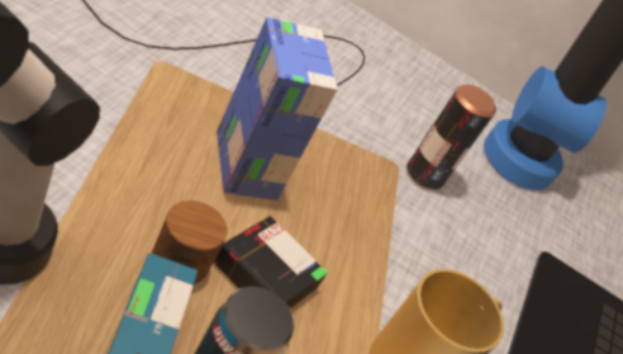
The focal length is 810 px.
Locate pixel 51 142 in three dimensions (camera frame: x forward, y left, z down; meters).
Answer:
(0.581, 0.185, -0.024)

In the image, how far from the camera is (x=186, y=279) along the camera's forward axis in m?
0.71

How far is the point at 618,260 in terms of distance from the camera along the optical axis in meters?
1.04

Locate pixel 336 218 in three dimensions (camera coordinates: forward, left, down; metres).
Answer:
(0.891, -0.027, 0.046)

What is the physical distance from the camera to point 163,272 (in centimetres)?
70.7

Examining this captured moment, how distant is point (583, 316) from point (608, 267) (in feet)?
0.43

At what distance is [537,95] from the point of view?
1.00 m

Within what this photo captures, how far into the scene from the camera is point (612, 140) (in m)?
1.18

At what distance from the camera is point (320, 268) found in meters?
0.79

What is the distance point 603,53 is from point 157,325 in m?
0.62

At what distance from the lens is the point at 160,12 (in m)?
1.03

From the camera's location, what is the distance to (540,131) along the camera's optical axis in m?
1.03

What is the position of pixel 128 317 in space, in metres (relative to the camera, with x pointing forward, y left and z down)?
(0.663, 0.147, 0.113)

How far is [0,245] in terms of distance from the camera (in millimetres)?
665
